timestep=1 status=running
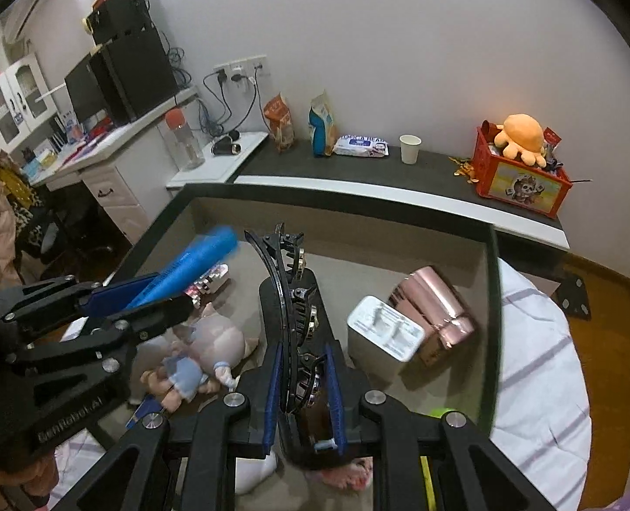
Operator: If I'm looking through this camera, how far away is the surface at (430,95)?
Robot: 29.6 in.
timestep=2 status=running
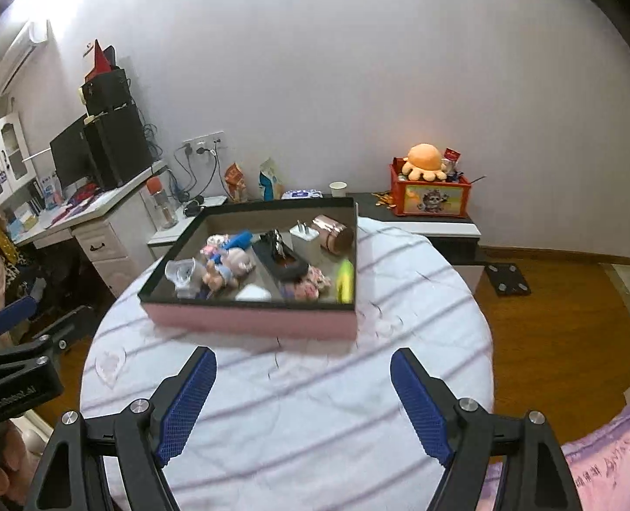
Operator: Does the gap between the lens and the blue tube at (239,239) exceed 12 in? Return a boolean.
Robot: True
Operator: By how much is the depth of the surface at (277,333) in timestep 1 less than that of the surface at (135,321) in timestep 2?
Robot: 6.5 in.
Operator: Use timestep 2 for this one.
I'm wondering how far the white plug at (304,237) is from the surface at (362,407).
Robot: 8.9 in.
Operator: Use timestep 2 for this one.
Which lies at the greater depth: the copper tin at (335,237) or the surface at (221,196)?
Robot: The surface at (221,196).
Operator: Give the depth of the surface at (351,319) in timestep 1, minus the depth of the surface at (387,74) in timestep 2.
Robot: -31.2 in.
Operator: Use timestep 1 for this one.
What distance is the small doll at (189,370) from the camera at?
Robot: 5.7 in.
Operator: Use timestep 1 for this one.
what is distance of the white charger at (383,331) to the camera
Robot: 5.2 in.
